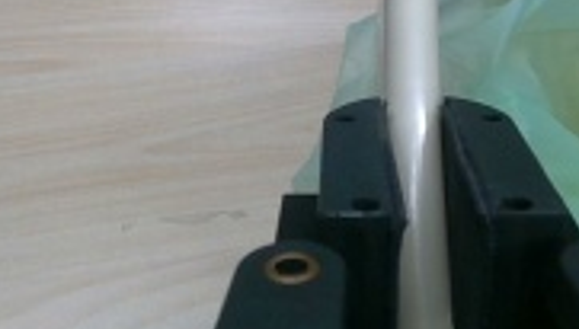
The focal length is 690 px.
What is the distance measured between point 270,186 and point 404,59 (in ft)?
0.673

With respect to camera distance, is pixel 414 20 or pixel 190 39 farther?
pixel 190 39

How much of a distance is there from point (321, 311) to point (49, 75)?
304mm

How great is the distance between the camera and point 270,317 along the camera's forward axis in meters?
0.065

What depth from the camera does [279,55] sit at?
348 mm

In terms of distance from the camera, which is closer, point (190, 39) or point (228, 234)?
point (228, 234)

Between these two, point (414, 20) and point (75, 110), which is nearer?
point (414, 20)

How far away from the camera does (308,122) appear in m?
0.328

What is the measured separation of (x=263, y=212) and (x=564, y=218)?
0.235 metres

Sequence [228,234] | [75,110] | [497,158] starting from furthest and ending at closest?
[75,110] > [228,234] > [497,158]

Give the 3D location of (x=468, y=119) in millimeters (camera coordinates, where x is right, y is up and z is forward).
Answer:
(25, 6, 95)

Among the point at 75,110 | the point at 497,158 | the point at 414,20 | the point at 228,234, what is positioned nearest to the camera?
the point at 497,158

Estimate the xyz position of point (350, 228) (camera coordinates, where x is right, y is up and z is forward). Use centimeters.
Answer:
(0.7, -0.7, 7.7)

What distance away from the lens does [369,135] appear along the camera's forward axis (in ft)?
0.309

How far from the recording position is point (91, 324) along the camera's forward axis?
281 mm

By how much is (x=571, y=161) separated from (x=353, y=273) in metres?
0.124

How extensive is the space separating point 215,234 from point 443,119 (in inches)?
8.26

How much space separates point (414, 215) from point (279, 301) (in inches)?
1.32

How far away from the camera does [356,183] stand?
0.083 m

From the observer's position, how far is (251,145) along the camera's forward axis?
32.1 centimetres

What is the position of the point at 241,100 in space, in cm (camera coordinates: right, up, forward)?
(-2.2, 3.1, 33.5)

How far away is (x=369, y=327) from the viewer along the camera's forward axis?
0.264 feet

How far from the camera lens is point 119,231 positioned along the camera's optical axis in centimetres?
30.0
